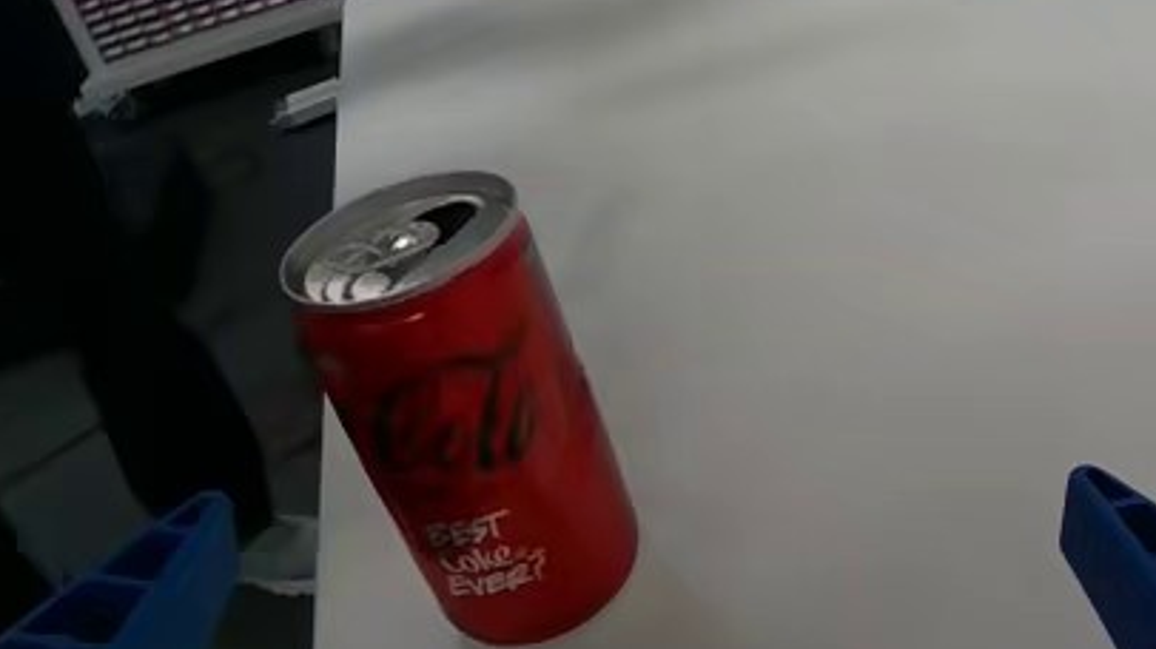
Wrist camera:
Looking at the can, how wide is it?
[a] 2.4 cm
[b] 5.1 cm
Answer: b
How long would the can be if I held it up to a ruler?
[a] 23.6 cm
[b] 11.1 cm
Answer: b
